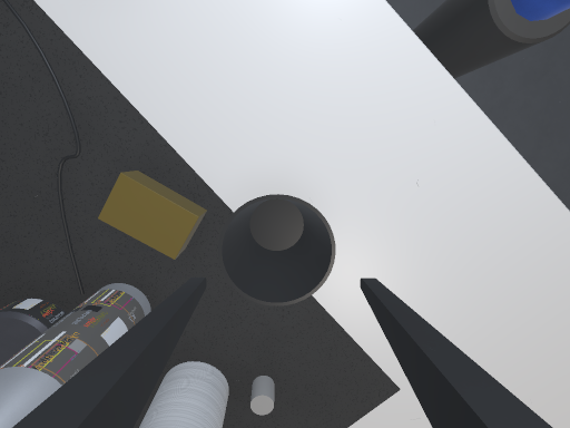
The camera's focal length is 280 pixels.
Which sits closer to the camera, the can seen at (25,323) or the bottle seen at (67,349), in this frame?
the bottle

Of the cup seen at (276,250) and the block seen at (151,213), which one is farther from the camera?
the cup

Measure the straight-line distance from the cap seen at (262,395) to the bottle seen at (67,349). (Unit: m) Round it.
0.20m

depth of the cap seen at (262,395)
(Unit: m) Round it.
0.31m

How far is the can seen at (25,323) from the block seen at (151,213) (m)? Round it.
0.17m

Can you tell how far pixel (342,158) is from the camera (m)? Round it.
0.29m

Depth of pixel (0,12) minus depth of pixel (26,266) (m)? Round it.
-0.05m

